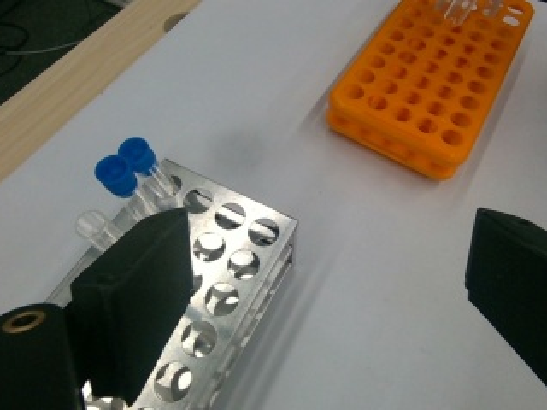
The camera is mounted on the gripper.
Q: How far away does the metal rack at pixel (x=231, y=282) sit from the point where this was shot? [centimeters]
A: 21.1
Q: What is the distance between the spot at (x=465, y=67) and the metal rack at pixel (x=231, y=282), measured point to point? [centimeters]
A: 29.7
Q: please estimate depth for the spot at (x=465, y=67)
[centimeters]
A: 33.8
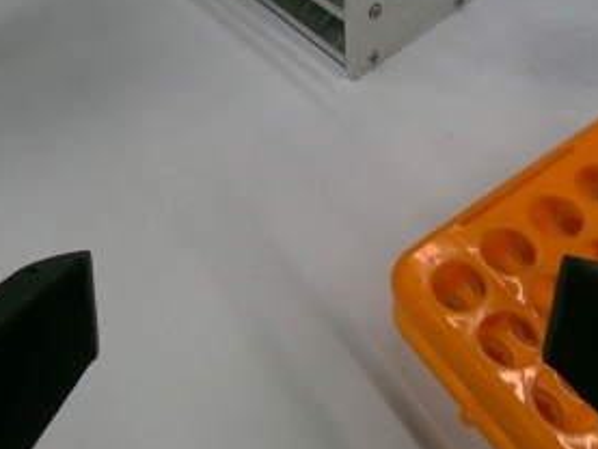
Q: How far away does the orange rack at pixel (x=525, y=294) sit from the point where this was shot? [centimeters]
A: 15.9
Q: What is the distance between the spot at (x=299, y=100) and the orange rack at pixel (x=525, y=294), measured point to point? [centimeters]
A: 17.3
Q: please estimate depth for the spot at (x=59, y=273)
[centimeters]
A: 7.9
